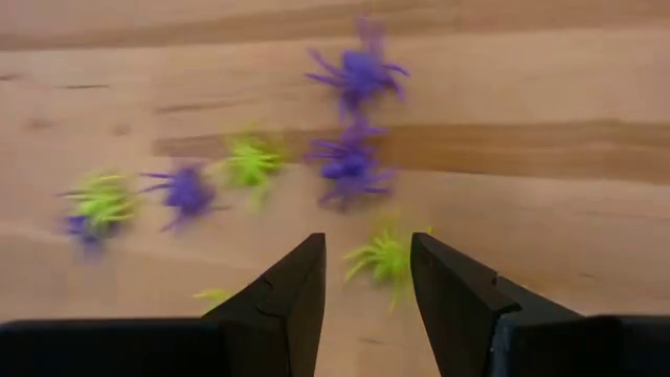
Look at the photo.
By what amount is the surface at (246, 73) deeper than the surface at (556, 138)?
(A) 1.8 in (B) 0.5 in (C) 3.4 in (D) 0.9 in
(D)
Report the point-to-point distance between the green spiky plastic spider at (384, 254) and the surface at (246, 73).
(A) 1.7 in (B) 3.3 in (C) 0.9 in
(B)
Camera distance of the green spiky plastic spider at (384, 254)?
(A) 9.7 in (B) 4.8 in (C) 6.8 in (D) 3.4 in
(B)
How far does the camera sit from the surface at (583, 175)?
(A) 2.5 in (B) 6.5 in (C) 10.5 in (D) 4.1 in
(D)
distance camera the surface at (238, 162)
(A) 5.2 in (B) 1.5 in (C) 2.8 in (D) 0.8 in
(A)
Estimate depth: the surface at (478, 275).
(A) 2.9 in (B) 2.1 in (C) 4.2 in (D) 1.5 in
(A)
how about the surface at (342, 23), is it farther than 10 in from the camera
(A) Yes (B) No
(B)
